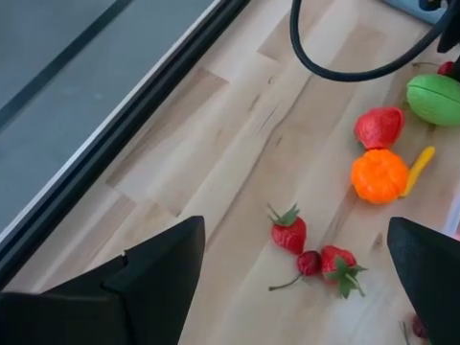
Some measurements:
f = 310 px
### width of the red strawberry located at (379,126)?
1) 8 millimetres 2) 26 millimetres 3) 15 millimetres 4) 45 millimetres
4

### How far is the red strawberry located at (379,126) from the cherry located at (308,263)?
1) 146 millimetres 2) 33 millimetres 3) 89 millimetres 4) 54 millimetres
1

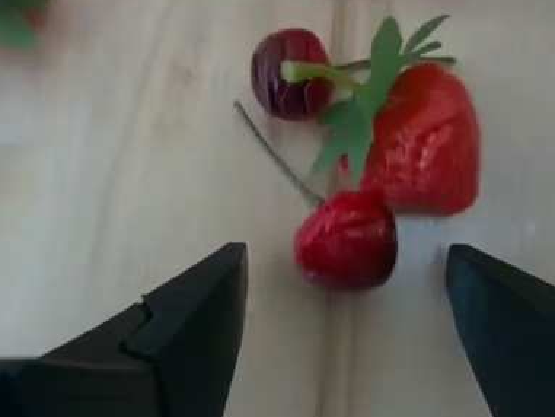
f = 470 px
### width of the berry located at (345,238)? (in mm)
22 millimetres

### How far is the berry located at (345,238) from the strawberry located at (421,137)?
1) 13 millimetres 2) 99 millimetres 3) 26 millimetres 4) 51 millimetres
3

